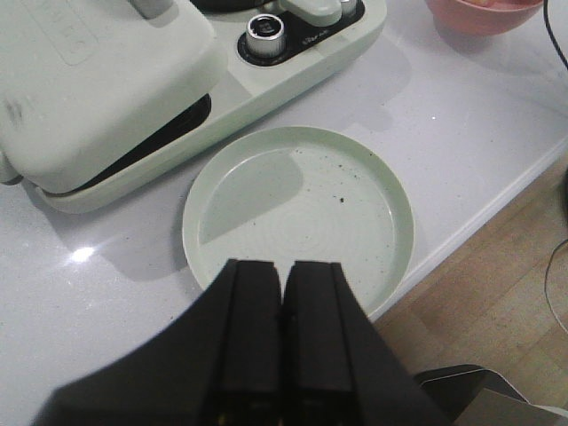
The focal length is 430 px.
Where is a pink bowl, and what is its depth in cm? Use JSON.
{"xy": [468, 18], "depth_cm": 43.4}
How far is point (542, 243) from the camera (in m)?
1.189
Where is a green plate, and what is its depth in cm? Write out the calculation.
Location: (288, 194)
Opposite edges: (188, 196), (412, 232)
Size in pixels = √((412 - 188)² + (232 - 196)²) = 227 px
Real size ≈ 18.4 cm
Distance = focal length × real size / size in pixels = 430 × 18.4 / 227 = 34.9 cm
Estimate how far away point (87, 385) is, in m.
0.064
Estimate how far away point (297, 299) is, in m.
0.095
